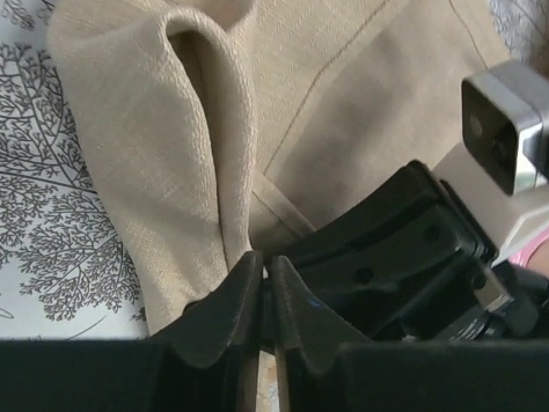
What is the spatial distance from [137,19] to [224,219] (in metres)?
0.07

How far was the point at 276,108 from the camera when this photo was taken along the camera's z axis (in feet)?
0.66

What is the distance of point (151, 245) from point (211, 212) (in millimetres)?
34

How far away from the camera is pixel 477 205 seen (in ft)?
0.65

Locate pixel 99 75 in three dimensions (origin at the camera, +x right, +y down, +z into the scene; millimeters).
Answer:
(-48, -36, 123)

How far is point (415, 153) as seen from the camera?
294 mm

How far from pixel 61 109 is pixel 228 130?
0.05 metres

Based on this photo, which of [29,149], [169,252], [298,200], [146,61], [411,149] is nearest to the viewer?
[146,61]

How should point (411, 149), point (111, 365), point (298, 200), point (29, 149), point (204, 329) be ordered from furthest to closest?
1. point (411, 149)
2. point (298, 200)
3. point (29, 149)
4. point (204, 329)
5. point (111, 365)

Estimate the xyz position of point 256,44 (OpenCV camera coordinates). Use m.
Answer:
(-0.007, -0.063, 0.178)

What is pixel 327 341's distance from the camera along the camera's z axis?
0.253ft

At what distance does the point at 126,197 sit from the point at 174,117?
0.04m

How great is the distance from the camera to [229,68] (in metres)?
0.13

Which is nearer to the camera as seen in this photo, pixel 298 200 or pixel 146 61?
pixel 146 61

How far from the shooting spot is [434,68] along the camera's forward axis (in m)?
0.26

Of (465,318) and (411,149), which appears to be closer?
(465,318)

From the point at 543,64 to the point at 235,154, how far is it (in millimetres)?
319

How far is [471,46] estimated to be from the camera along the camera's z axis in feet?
0.91

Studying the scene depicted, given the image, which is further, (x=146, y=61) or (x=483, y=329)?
(x=483, y=329)

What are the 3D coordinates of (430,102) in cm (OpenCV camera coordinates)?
(9.5, -6.3, 27.7)

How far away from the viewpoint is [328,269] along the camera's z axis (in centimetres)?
19.9

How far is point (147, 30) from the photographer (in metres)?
0.11

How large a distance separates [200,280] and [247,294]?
3.32 inches
